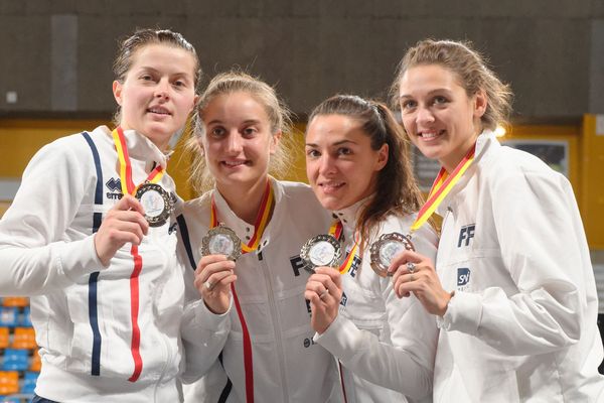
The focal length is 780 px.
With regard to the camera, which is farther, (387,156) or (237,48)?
(237,48)

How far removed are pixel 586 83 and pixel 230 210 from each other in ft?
18.2

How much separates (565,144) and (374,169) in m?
5.20

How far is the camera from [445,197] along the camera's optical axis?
2.54 metres

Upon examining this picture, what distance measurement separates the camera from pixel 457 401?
243 centimetres

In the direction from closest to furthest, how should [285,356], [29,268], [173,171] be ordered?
[29,268] < [285,356] < [173,171]

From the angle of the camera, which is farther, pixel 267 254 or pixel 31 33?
pixel 31 33

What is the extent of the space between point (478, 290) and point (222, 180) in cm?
108

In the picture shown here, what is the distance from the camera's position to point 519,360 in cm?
232

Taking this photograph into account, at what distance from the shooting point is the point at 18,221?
2420mm

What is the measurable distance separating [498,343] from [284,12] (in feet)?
19.3

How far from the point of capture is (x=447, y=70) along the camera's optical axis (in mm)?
2627

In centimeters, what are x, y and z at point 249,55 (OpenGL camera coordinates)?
(-51, 140, -754)

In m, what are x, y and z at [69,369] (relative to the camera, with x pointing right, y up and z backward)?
(-0.74, -0.54, -2.49)

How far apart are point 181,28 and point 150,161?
5050 mm

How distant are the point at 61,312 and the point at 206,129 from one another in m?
0.89

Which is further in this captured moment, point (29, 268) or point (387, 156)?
point (387, 156)

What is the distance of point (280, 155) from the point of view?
337 centimetres

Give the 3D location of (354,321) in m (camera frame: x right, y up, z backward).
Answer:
(0.19, -0.43, -2.79)

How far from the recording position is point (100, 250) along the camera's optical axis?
233 cm

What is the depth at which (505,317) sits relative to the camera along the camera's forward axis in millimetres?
2188

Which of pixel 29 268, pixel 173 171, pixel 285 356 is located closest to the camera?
pixel 29 268

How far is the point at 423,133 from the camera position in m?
2.63
